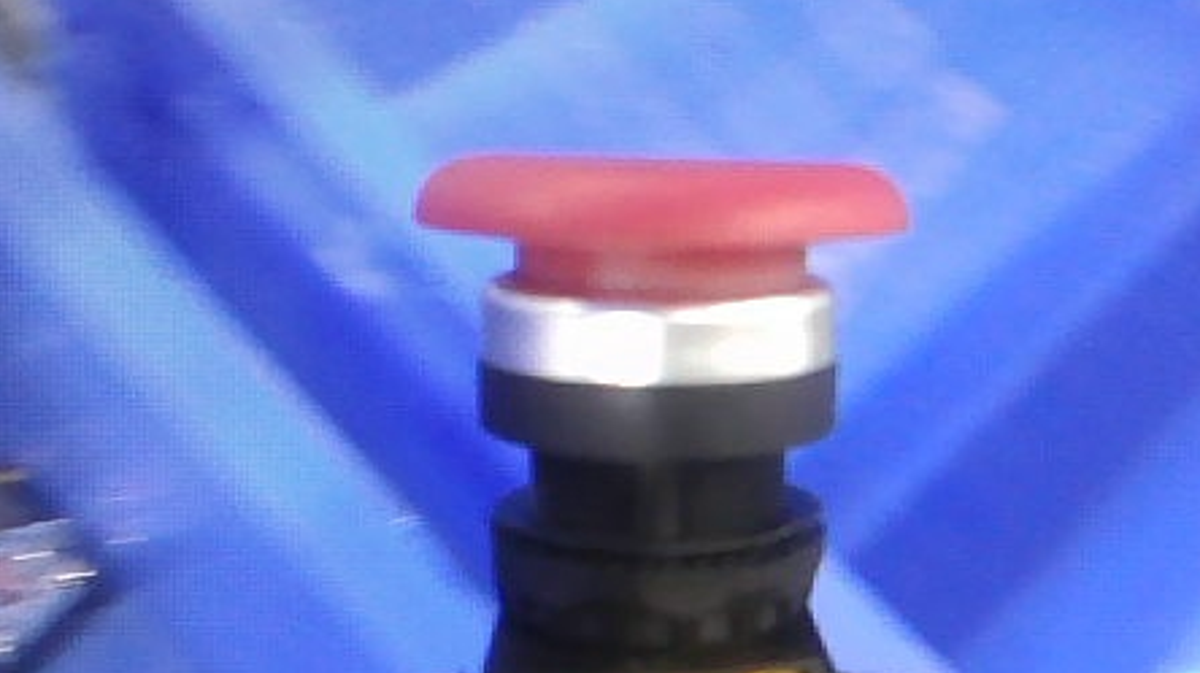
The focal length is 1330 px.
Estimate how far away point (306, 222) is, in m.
0.251
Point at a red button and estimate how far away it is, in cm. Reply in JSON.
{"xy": [660, 201], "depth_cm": 9.5}
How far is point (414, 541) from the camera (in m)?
0.215
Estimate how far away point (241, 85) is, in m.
0.247
